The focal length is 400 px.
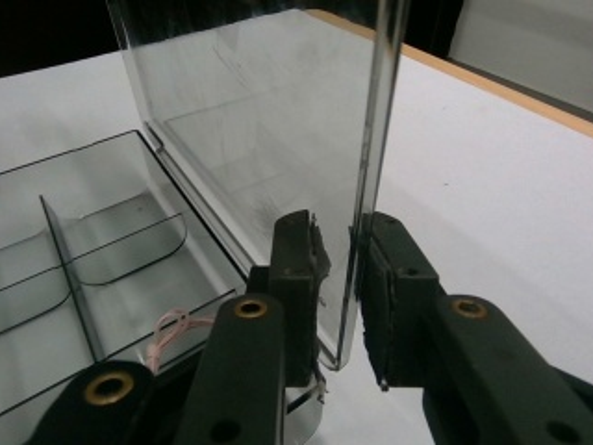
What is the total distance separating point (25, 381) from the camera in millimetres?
171

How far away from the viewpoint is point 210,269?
0.212 metres

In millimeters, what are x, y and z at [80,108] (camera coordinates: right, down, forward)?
(-182, -97, 341)

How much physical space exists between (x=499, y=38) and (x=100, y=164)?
65.59 inches

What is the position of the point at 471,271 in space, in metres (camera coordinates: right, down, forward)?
(0.091, 0.026, 0.209)

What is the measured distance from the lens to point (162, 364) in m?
0.173

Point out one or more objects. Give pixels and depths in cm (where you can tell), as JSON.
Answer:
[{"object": "lid", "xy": [280, 119], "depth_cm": 9.0}, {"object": "band", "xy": [171, 332]}]

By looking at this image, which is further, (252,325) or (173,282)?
(173,282)

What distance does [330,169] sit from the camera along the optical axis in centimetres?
8.0

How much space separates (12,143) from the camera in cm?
30.4

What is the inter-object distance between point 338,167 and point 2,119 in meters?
0.364

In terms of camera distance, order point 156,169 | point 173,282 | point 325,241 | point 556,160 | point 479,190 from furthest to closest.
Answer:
point 556,160, point 479,190, point 156,169, point 173,282, point 325,241

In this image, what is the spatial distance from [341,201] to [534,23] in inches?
66.18

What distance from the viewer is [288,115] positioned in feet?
0.284

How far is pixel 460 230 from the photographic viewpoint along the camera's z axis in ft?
0.754

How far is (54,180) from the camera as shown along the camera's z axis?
8.62 inches

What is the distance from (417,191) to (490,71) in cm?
160.2

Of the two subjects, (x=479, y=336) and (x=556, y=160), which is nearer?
(x=479, y=336)
